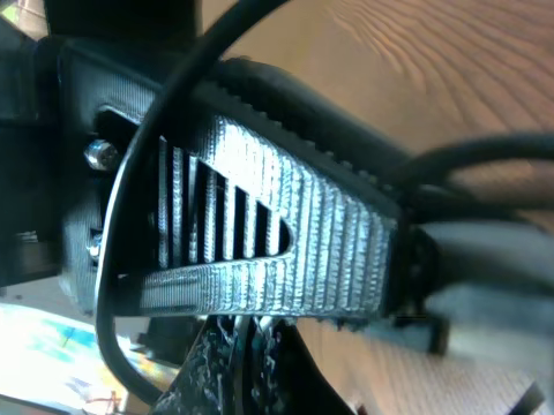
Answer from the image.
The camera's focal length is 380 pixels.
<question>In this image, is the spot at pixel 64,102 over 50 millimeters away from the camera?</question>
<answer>yes</answer>
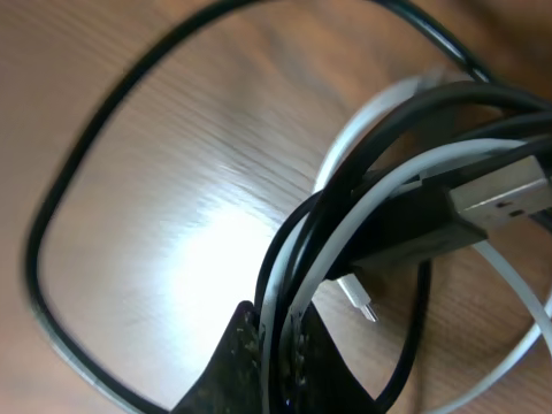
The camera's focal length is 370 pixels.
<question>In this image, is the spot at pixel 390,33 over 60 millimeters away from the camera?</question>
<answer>yes</answer>
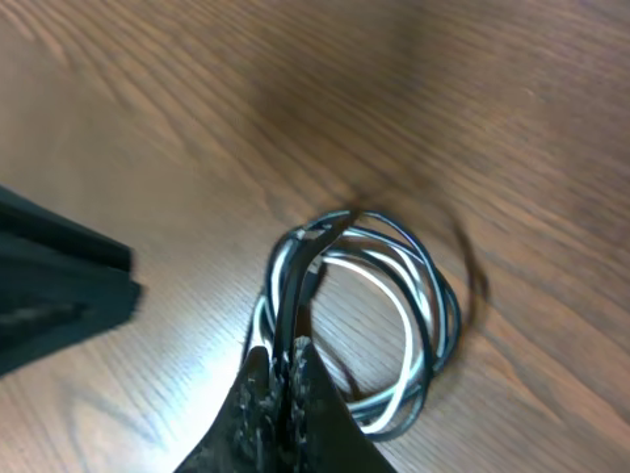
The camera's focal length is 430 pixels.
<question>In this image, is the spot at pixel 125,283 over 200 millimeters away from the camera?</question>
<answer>no</answer>
